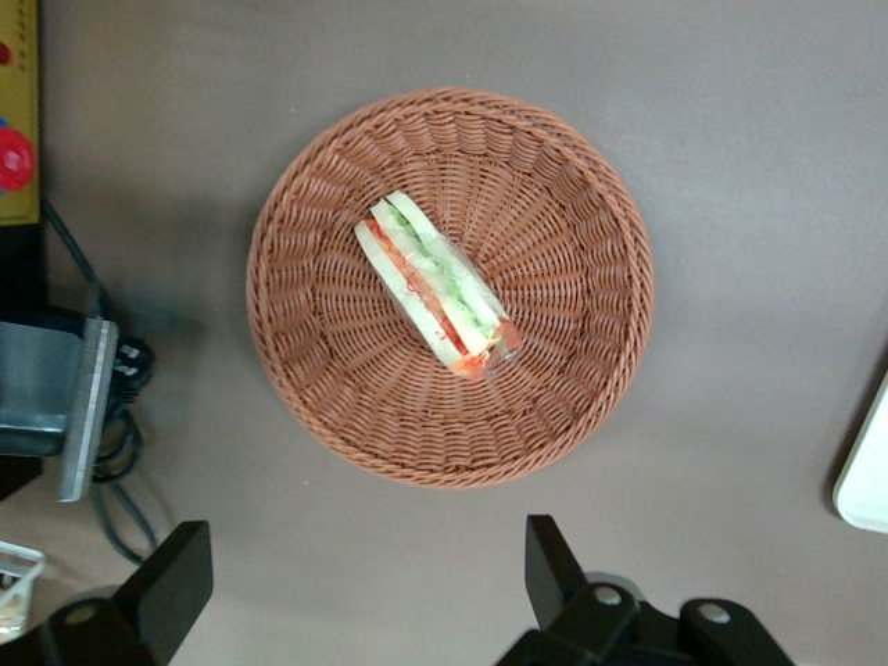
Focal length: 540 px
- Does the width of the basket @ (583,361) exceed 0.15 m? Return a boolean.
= true
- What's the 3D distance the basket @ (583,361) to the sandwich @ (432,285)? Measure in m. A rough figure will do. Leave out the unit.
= 0.15
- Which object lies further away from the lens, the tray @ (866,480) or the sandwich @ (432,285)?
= tray
